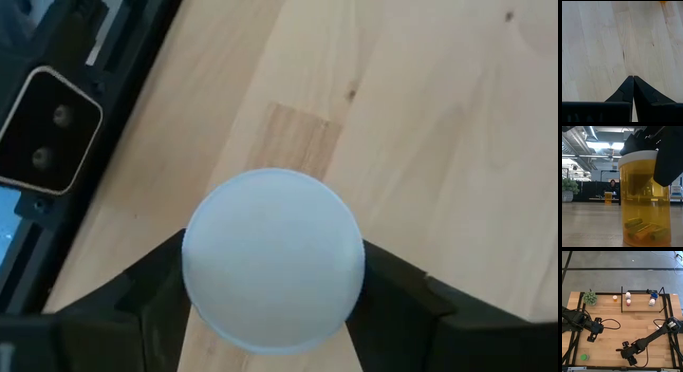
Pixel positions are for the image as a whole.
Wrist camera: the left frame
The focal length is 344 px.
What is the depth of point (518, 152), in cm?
14.2
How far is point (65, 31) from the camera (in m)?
0.132
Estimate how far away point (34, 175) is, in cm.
12.8
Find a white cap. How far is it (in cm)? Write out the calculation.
Location: (274, 259)
Edges: (273, 168), (273, 354)
Size in the image = 354 - 168 = 186 px
Actual size ≈ 4.4 cm
Distance from the camera = focal length * actual size / size in the image = 344 * 4.4 / 186 = 8.1 cm
